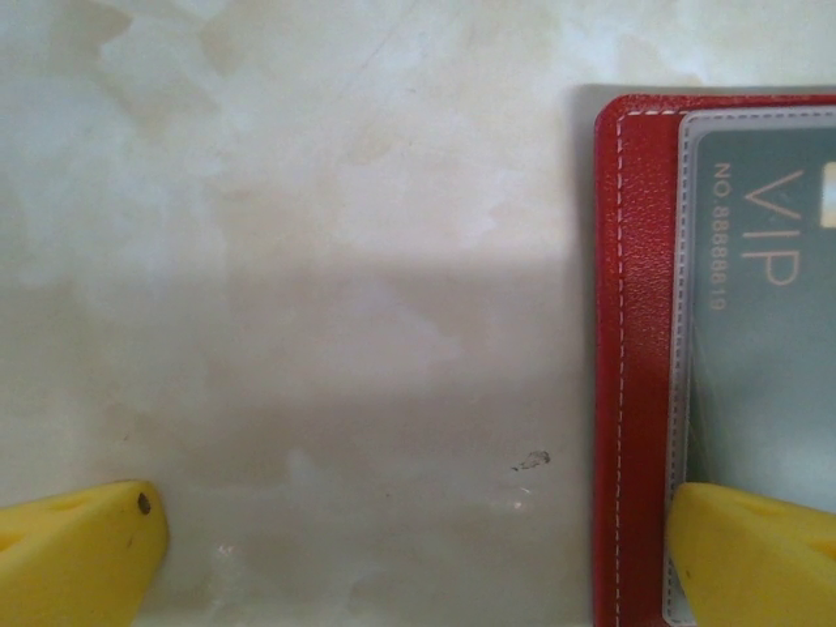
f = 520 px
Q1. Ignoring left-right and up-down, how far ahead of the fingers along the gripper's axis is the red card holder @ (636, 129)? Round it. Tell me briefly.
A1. Roughly 2 cm ahead of the tips.

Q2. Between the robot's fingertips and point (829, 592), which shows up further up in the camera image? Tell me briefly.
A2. In the camera image, the robot's fingertips appear further up.

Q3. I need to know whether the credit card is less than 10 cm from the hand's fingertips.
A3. yes

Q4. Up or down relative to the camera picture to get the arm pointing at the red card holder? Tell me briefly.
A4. Up from the camera's view.

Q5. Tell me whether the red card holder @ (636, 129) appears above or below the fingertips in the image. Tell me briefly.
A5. The red card holder @ (636, 129) appears above the fingertips in the image.

